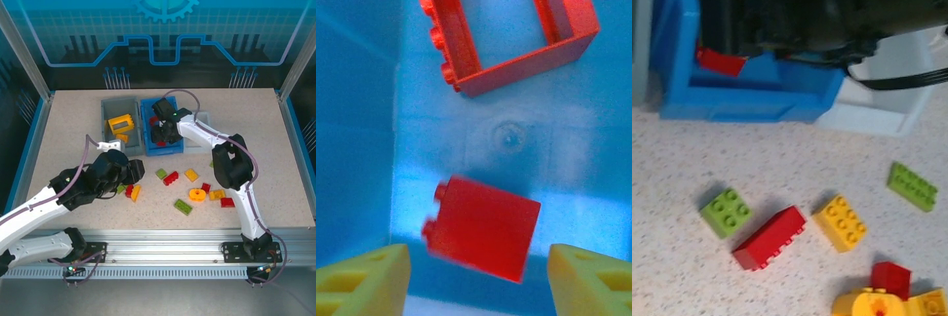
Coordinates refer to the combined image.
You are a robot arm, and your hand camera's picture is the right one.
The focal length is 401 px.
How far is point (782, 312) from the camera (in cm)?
35.4
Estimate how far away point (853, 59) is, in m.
0.287
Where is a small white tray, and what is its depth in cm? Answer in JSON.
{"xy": [891, 107], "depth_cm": 43.7}
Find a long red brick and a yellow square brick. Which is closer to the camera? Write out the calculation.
Long red brick: pixel (770, 239), depth ~ 33.2 cm
Yellow square brick: pixel (843, 224), depth ~ 38.2 cm
Comparison: 33.2 < 38.2
Closer to the camera: long red brick
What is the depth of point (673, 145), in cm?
35.0
